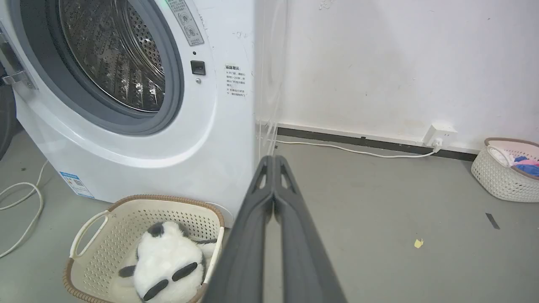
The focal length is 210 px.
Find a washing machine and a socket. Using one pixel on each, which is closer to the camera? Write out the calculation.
Washing machine: at (145, 77), depth ≈ 62.5 cm
Socket: at (440, 131), depth ≈ 81.8 cm
Depths: 62.5 < 81.8
Closer: washing machine
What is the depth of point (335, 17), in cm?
68.1
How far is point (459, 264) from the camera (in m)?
0.563
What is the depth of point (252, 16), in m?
0.260
